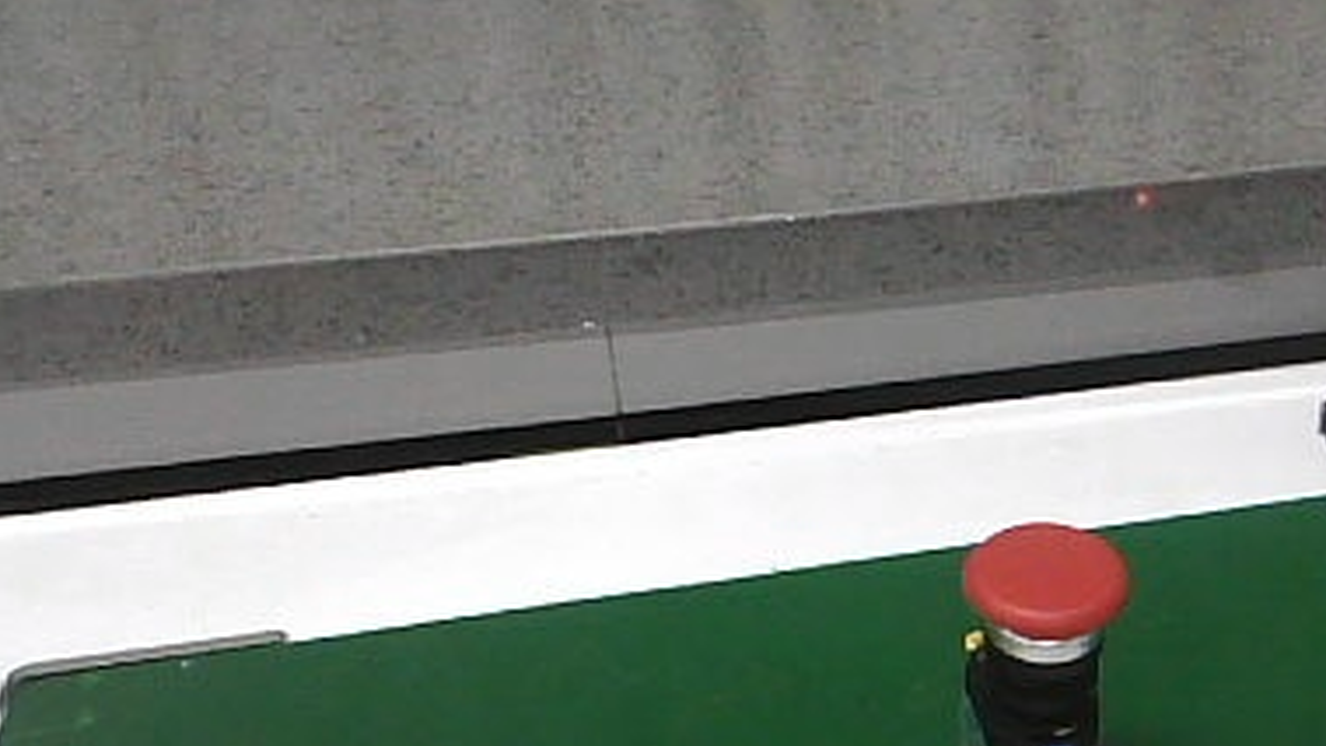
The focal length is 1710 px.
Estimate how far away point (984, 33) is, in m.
0.768
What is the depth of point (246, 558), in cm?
63.8
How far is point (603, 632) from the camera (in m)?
0.496
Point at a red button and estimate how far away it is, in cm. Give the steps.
Pixel: (1040, 579)
Edges: (963, 581), (1128, 581)
Size in the image = 1128 - 963 = 165 px
True size: about 3.7 cm
Depth = focal length * true size / size in the image = 1710 * 3.7 / 165 = 38.3 cm
